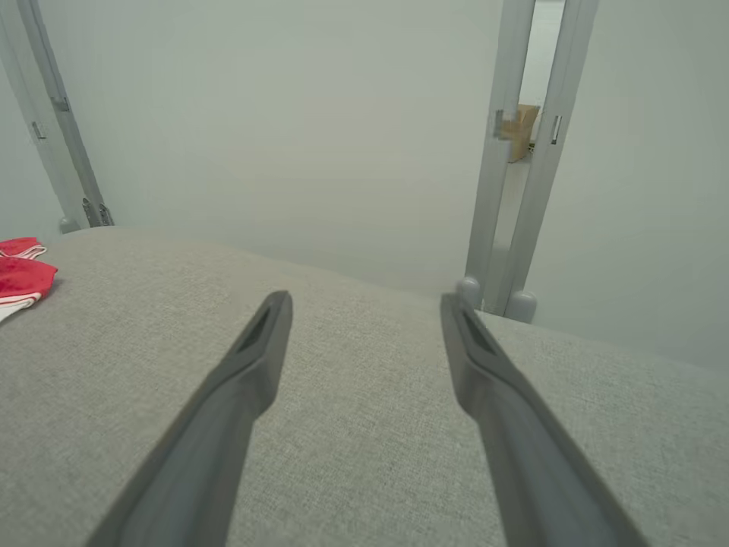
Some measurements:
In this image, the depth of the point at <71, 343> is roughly 28.8 centimeters.
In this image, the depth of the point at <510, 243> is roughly 58.5 centimeters.
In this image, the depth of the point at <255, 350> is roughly 8.2 centimeters.
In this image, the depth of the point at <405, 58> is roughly 52.1 centimeters.
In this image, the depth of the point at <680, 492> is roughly 19.4 centimeters.
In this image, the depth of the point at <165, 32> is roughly 65.6 centimeters.
